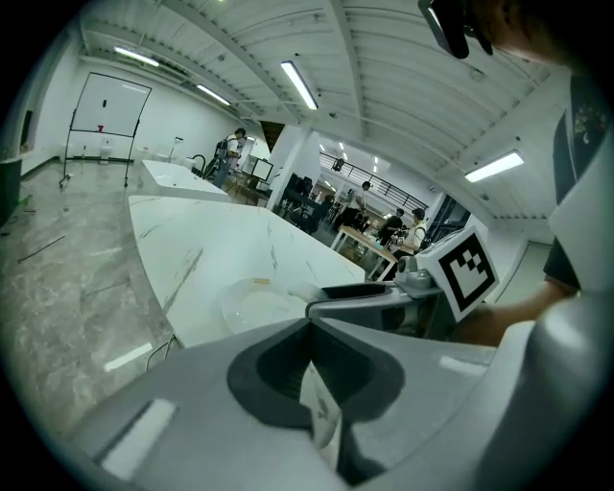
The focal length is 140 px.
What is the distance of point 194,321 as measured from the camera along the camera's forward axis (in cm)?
14.6

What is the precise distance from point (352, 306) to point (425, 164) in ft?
12.877

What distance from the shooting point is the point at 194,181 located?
1.374 metres

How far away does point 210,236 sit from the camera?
0.336m

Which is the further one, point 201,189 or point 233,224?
point 201,189

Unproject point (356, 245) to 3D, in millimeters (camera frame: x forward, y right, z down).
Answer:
(3656, 1251, 30)

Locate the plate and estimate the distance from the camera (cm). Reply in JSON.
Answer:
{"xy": [254, 310], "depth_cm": 21.6}

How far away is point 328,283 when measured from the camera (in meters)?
0.425

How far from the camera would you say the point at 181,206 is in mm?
382

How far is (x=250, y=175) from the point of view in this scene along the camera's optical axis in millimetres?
3258

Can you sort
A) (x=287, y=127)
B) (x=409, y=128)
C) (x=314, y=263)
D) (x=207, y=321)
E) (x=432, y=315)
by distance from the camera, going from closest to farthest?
(x=432, y=315) → (x=207, y=321) → (x=314, y=263) → (x=409, y=128) → (x=287, y=127)

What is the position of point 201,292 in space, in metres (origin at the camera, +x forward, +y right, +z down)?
(0.192, -0.168, 0.075)

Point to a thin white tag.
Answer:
[321, 411]

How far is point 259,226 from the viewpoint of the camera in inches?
22.39

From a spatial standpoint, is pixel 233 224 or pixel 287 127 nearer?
pixel 233 224

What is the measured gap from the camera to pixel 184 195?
1.070m

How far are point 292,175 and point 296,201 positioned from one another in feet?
3.560

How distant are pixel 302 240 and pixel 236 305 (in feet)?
1.615

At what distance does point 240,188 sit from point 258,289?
16.232ft
